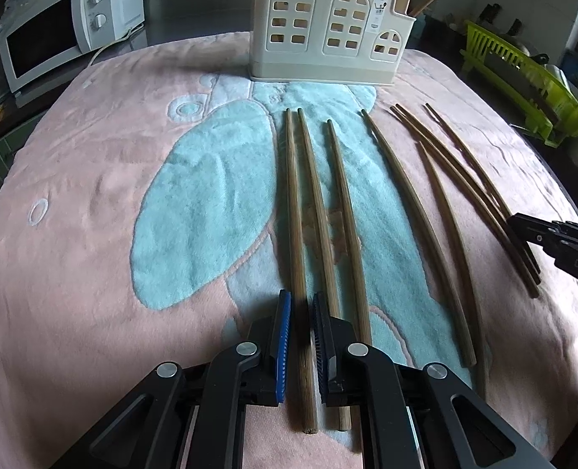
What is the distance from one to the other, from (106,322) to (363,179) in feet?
0.625

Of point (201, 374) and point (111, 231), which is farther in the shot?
point (111, 231)

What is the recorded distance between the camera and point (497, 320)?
12.8 cm

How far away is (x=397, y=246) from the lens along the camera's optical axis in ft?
0.502

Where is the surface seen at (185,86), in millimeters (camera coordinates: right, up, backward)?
(-117, 164, -238)

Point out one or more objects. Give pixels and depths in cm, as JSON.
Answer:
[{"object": "cream utensil holder", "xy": [327, 34], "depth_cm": 21.3}]

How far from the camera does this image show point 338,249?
148 millimetres

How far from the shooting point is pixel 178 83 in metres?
0.242

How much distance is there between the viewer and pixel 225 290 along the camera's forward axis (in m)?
0.128

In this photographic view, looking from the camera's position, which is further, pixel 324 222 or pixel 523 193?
pixel 523 193

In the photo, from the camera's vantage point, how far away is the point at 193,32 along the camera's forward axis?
0.480 m

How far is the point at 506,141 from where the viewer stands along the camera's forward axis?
271 millimetres

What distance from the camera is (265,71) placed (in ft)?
0.806

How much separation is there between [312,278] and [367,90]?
0.251 m

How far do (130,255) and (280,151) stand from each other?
12.7 cm

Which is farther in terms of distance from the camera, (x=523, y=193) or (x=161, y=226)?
(x=523, y=193)

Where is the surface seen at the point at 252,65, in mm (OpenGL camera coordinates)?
(-43, 189, -244)

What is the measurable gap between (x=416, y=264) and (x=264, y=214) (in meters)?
0.099
